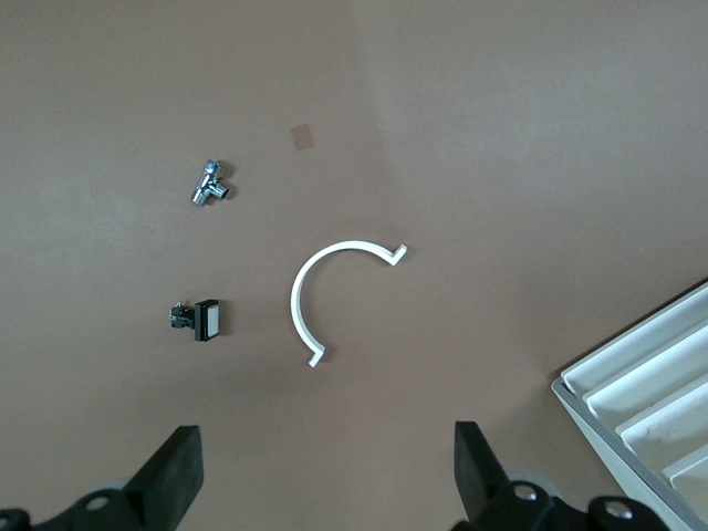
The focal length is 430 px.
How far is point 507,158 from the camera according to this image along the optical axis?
53.7 cm

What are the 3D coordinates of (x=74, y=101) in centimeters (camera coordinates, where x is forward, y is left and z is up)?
(55.2, 36.7, 22.0)

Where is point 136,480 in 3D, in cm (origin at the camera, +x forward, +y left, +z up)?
(11.6, 6.0, -5.7)

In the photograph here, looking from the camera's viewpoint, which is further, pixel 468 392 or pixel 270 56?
pixel 468 392

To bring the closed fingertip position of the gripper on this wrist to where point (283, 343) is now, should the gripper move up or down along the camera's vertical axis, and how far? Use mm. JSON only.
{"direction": "down", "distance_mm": 37}

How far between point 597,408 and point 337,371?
0.319m

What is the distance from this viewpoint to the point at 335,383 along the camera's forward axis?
0.587 m

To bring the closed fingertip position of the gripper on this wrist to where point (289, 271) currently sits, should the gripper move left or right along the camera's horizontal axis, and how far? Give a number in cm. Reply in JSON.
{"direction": "left", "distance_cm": 8.0}

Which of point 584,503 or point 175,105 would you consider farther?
point 584,503

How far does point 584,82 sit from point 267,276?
0.467m

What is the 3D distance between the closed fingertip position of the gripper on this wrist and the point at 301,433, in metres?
0.471

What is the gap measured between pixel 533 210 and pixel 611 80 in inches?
7.09

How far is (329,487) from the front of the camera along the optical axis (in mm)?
609

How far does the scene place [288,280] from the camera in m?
0.571

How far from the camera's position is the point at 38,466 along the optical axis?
0.624 metres

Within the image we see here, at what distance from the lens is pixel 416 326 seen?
572 mm

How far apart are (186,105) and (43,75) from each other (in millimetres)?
190

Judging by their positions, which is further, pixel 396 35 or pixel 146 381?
pixel 146 381

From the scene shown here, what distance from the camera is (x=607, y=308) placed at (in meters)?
0.557

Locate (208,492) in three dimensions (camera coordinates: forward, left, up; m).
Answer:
(0.618, 0.217, -0.323)

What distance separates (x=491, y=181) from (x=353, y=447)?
1.328 ft

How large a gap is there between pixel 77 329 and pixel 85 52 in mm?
366

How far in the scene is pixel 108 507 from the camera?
10.2 centimetres

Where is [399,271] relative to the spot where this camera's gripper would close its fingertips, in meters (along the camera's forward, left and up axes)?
(0.398, -0.066, 0.061)

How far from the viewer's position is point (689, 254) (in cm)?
54.3
